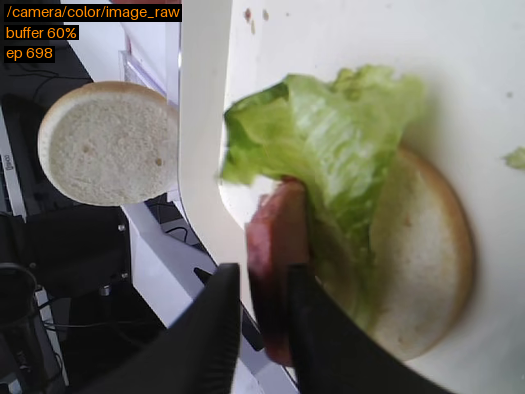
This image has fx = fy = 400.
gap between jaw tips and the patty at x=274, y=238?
21mm
